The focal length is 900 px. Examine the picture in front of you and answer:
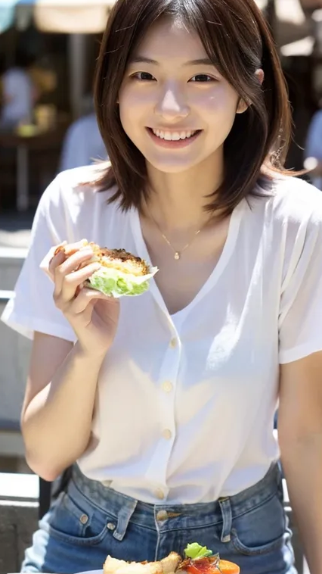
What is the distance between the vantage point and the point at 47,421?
6.25 feet

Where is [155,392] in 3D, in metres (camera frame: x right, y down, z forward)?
(-0.01, 0.22, 1.87)

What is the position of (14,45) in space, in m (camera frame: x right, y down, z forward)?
(-1.89, -3.12, 11.57)

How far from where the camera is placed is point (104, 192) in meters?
2.09

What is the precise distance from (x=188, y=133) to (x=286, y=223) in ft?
1.01

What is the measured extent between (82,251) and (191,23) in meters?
0.51

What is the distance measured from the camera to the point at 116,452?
1.92 m

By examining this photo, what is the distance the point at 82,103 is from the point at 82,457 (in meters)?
9.89

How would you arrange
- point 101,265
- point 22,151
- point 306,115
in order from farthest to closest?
point 22,151
point 306,115
point 101,265

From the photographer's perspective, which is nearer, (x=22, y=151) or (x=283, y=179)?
(x=283, y=179)

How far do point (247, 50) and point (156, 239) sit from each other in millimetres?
467

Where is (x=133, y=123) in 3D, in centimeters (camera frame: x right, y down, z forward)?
(-6, -34, 186)

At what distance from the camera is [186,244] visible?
6.63 ft

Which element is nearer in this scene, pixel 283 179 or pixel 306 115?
pixel 283 179

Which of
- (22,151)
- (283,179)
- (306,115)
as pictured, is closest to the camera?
(283,179)

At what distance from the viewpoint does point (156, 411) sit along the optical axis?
188 cm

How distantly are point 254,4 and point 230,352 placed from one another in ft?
2.41

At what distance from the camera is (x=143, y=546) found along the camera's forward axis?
1.85 meters

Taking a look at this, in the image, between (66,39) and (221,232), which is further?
(66,39)

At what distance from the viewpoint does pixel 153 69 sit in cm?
182

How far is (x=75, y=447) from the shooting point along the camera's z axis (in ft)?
6.35

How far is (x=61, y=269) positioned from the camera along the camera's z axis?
5.63 feet

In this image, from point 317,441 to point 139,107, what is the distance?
0.80 metres
